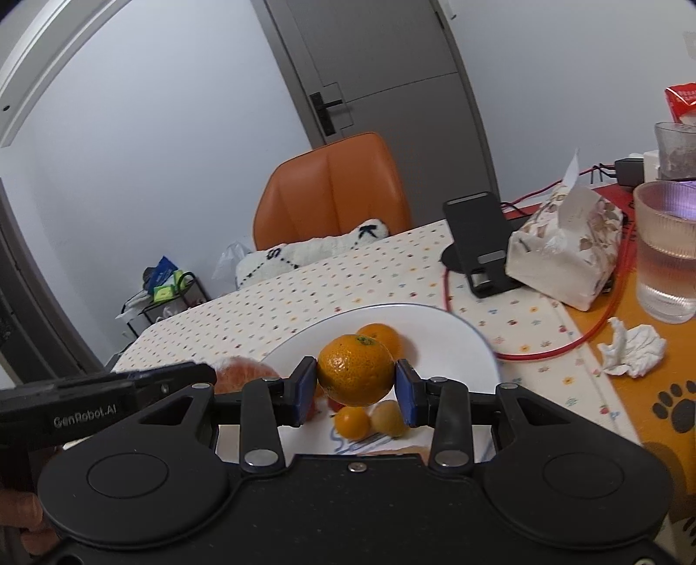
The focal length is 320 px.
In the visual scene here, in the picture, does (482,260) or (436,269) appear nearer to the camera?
(482,260)

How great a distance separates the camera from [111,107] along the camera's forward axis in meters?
1.324

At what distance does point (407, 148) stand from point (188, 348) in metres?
1.473

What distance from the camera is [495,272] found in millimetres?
304

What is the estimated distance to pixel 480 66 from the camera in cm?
115.2

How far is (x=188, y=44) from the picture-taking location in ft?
3.992

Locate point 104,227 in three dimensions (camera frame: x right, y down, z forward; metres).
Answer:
(-1.747, -0.415, 1.709)

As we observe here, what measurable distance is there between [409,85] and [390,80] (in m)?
0.098

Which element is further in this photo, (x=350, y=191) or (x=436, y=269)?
(x=350, y=191)

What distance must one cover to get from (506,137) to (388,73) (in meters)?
0.656

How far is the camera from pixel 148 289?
1.749 m

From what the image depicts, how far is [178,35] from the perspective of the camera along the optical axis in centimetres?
117.6

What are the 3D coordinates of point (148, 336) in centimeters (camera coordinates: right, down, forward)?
(-42.9, 10.0, 55.9)

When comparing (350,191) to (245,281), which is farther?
(245,281)

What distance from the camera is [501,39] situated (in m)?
0.855

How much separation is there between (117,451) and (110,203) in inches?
91.35

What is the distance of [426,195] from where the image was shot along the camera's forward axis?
1.687 metres

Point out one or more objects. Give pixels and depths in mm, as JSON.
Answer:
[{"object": "plate", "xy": [470, 334], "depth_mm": 214}]
